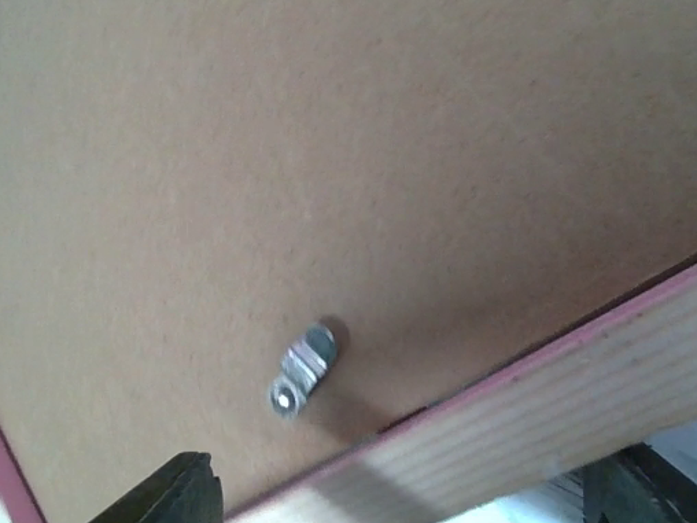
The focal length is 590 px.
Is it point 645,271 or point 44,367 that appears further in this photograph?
point 44,367

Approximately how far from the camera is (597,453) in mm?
85

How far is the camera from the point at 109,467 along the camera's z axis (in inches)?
6.40

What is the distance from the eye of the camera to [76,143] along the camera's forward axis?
0.150 m

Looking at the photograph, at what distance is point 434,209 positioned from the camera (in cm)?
10.1

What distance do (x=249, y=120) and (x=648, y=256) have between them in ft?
0.256

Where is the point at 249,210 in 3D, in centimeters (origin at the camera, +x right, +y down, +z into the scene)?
(-2.0, -1.0, 12.3)

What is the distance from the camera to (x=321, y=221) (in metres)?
0.114

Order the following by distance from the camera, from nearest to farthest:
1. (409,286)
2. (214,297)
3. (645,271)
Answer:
1. (645,271)
2. (409,286)
3. (214,297)

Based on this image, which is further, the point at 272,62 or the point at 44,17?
the point at 44,17

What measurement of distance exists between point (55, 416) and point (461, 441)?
13.2 centimetres

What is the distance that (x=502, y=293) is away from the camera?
3.80 inches

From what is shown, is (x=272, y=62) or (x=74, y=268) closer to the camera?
(x=272, y=62)

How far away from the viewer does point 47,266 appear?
0.164 metres

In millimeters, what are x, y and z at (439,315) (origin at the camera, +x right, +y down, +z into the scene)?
(16, 9, 103)

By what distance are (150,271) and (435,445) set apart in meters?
0.081

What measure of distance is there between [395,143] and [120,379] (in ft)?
0.325

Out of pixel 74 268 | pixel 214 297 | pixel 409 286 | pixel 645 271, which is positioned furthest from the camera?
pixel 74 268

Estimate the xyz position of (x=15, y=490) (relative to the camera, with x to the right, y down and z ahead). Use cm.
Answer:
(-10.6, 7.3, 18.7)

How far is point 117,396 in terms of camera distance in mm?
156

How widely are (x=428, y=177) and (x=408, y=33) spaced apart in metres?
0.024

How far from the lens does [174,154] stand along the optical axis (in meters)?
0.132

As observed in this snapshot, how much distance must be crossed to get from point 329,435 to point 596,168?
72mm
